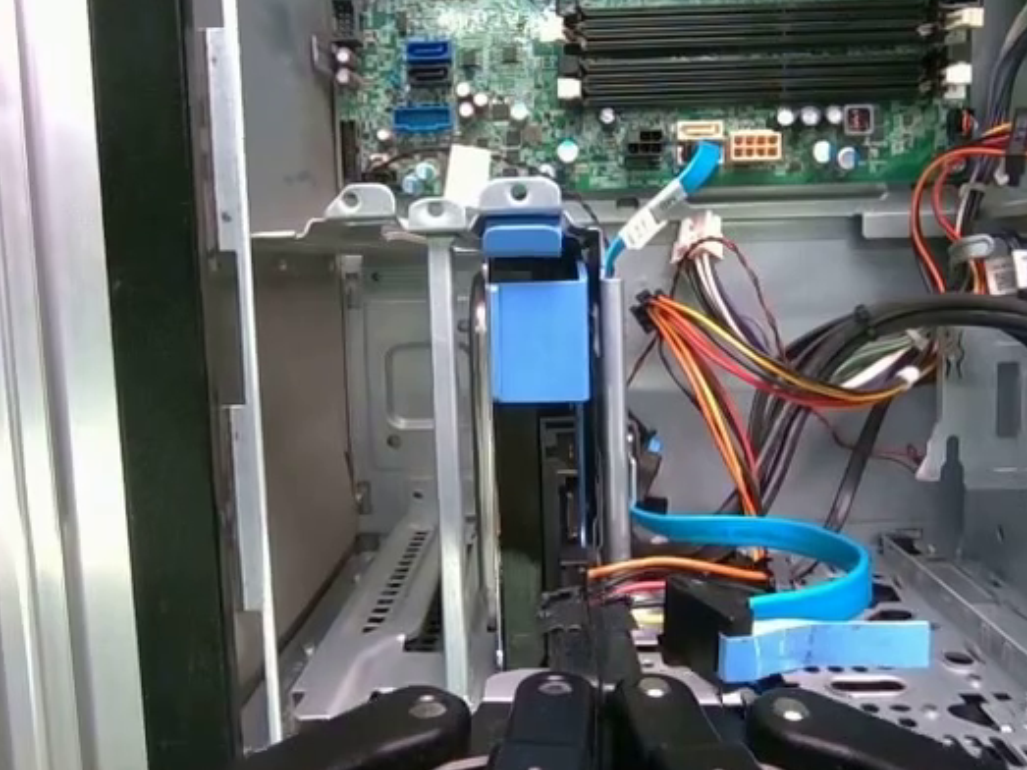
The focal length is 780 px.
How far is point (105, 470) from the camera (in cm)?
34.1
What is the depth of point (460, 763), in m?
0.105
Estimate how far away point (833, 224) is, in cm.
31.5
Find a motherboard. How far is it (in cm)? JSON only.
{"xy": [580, 16], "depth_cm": 28.9}
